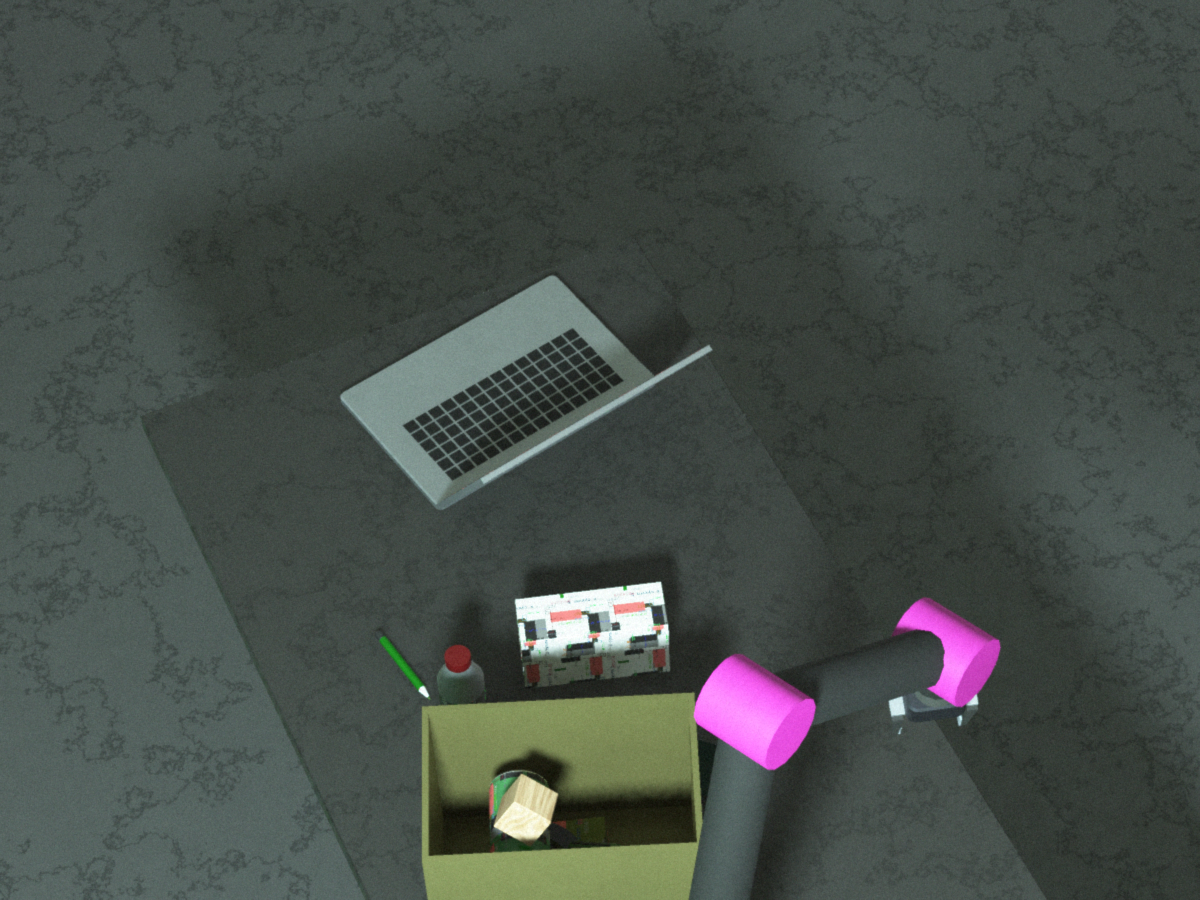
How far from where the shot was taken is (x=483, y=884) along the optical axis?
360.2cm

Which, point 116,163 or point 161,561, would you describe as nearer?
point 161,561

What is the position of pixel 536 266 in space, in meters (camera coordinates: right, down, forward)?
(-0.102, -0.295, 5.393)

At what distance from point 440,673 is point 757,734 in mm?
818

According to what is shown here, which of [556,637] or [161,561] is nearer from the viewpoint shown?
[556,637]

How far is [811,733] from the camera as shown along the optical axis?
3909mm

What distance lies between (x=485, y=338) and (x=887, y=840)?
895mm

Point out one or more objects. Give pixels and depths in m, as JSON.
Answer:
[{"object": "laptop", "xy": [499, 391], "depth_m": 4.237}, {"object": "box", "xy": [593, 635], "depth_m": 3.897}]

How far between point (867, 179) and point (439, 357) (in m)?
1.404

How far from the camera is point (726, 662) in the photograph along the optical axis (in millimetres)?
3131

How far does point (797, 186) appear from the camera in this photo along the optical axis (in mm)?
5480

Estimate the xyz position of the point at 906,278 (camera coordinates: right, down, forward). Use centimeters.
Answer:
(48.9, -27.3, 534.5)

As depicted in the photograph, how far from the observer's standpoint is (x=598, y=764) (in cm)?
377.7

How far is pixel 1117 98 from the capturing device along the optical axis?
5576mm

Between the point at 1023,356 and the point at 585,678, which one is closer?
the point at 585,678

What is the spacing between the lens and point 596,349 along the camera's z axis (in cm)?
427.6

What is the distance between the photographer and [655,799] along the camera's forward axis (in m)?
3.837

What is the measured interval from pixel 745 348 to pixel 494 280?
1.404 feet
